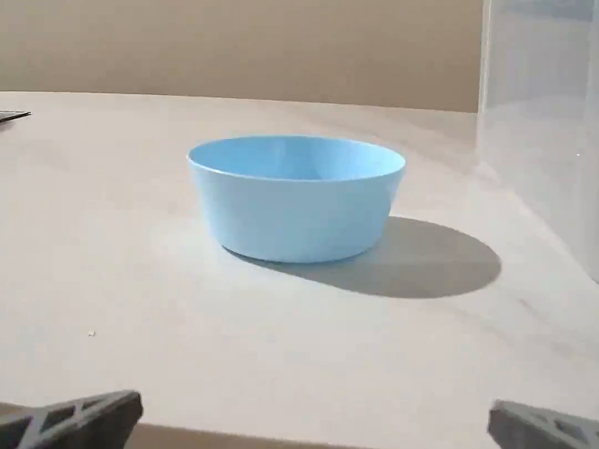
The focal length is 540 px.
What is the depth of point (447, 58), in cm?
112.1
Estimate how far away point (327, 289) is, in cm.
25.0
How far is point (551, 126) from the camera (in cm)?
32.3
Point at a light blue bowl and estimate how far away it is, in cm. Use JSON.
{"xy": [282, 198], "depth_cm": 24.6}
